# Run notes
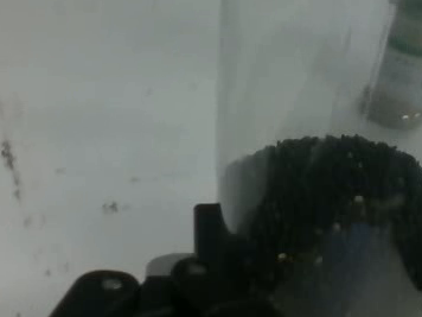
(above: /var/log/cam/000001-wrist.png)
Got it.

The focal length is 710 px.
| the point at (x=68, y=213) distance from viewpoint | 0.317m |
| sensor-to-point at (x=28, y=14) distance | 0.419m |
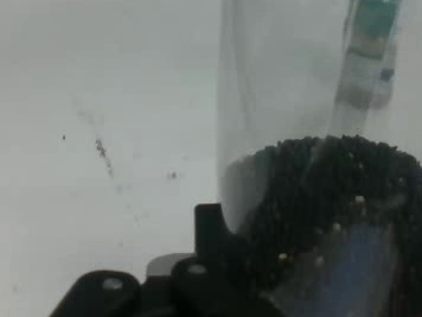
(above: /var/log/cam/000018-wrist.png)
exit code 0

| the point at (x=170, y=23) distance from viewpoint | 0.609m |
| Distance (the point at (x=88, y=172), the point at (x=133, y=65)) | 0.118m |
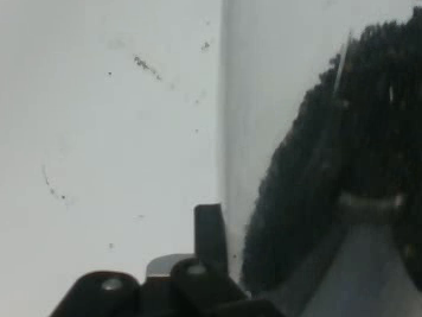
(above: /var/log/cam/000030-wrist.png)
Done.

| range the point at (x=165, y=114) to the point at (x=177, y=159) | 0.039m |
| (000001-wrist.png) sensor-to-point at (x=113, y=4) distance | 0.430m |
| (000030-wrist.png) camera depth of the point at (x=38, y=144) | 0.568m |
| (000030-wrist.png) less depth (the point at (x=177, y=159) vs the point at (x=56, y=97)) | The point at (x=177, y=159) |
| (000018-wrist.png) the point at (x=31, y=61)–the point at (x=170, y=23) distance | 0.121m |
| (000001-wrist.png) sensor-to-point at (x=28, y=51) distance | 0.395m |
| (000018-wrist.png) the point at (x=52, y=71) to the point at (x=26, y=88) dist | 0.026m |
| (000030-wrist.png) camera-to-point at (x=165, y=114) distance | 0.493m |
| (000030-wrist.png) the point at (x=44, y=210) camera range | 0.534m |
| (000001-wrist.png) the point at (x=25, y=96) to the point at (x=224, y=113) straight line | 0.104m |
